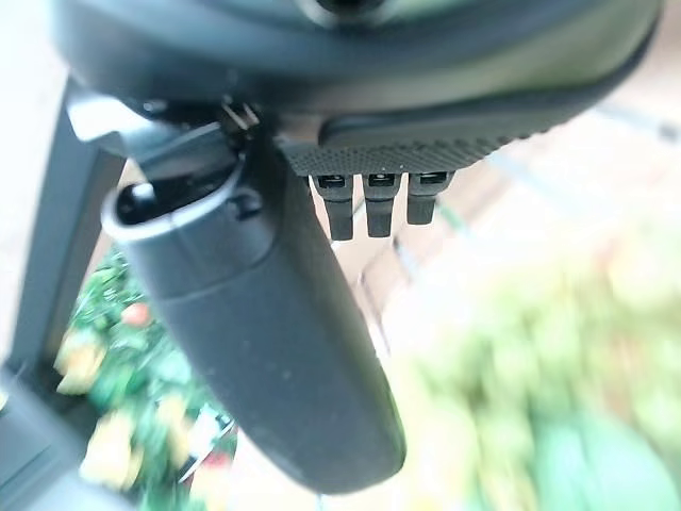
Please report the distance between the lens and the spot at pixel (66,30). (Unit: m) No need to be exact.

0.04

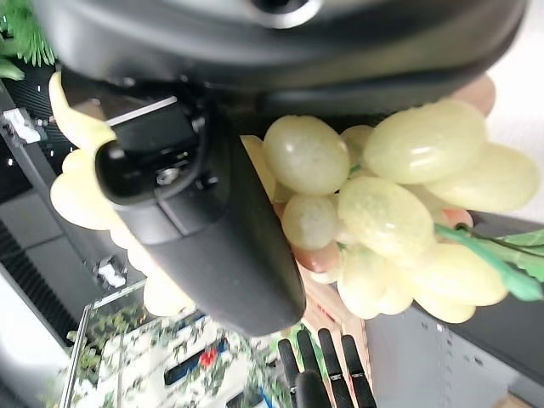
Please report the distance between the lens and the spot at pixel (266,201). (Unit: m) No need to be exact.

0.07

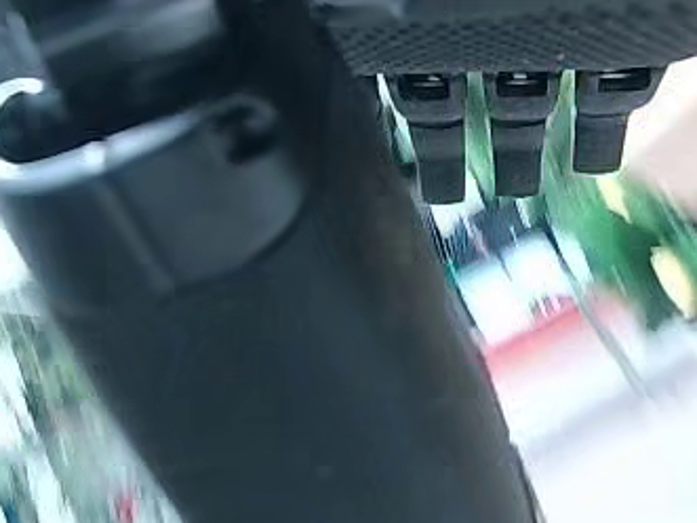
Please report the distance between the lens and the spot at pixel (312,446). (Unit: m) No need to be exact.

0.07

